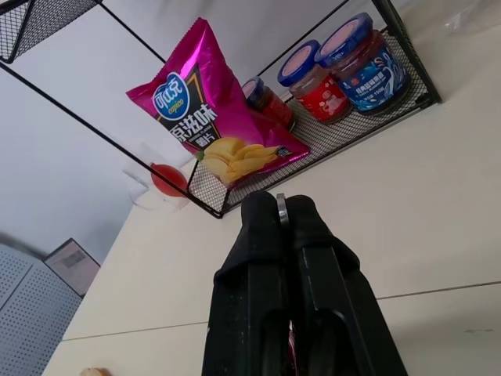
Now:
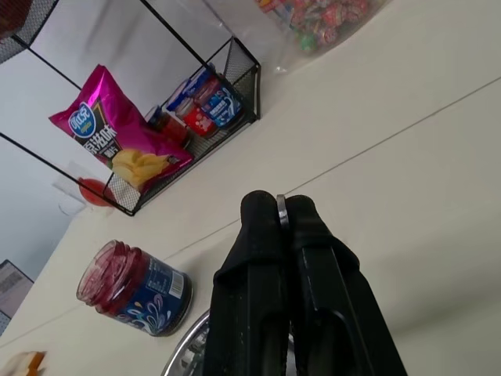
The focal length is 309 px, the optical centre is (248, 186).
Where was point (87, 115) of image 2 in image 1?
[178, 90]
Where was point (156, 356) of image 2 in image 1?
out of view
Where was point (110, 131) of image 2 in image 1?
[208, 113]
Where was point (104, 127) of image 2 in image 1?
[201, 107]
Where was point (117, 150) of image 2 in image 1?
[213, 138]
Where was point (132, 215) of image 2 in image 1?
[220, 217]
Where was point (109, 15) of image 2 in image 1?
out of view
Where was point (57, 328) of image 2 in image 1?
[134, 349]
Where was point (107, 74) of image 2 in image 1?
[209, 33]
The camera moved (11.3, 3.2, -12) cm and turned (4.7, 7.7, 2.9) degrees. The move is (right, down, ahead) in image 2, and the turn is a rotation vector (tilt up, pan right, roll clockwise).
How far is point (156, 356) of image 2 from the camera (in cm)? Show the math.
In image 1: out of view, so can't triangulate
Depth ≈ 26.3 cm
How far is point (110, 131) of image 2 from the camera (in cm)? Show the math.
In image 1: (208, 113)
Lens distortion: small
Without the rotation = (208, 113) rotated by (-4.7, -7.7, -2.9) degrees = (163, 141)
Disparity in x = 163 - 110 = 53 px
Pixels from centre = 163 - 248 = -85 px
Depth = (focal length × move right - pixels from centre × move ahead) / disparity = (309 × 11.3 - (-85) × (-12)) / 53 = (3491.7 - 1020) / 53 = 2471.7 / 53 = 46.6 cm
